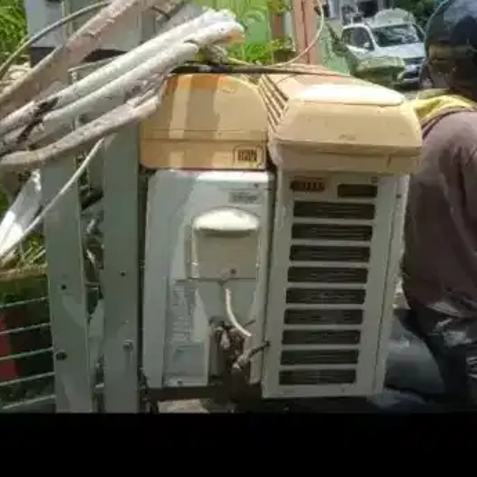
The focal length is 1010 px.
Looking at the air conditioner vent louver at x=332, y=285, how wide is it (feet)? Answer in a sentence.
The estimated width of the air conditioner vent louver at x=332, y=285 is 1.0 ft.
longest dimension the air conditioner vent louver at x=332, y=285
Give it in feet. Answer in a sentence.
Lengthwise, the air conditioner vent louver at x=332, y=285 comes in at around 1.9 ft.
